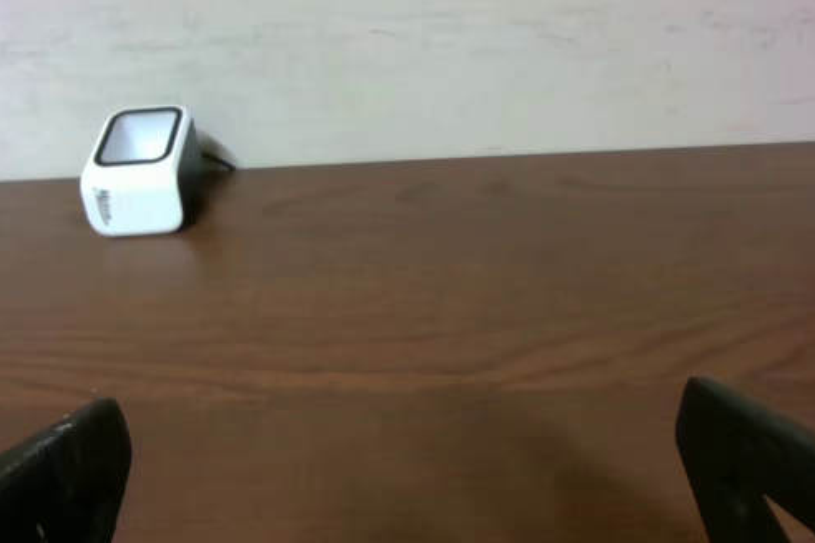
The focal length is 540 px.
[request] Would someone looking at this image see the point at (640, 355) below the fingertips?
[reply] no
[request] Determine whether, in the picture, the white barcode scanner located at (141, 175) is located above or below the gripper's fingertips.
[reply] above
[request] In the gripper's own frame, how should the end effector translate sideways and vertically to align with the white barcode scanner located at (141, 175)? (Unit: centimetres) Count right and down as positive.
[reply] [-22.1, 7.1]
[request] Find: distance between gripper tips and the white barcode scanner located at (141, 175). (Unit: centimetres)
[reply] 44.6
